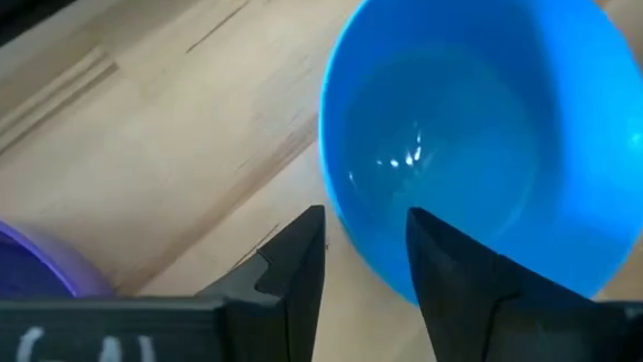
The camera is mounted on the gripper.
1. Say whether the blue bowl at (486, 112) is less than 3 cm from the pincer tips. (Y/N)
N.
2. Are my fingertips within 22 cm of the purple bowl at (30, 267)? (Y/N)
Y.
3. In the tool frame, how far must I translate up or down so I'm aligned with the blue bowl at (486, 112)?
Up 2.2 cm.
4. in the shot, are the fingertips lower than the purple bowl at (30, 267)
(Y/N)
N.
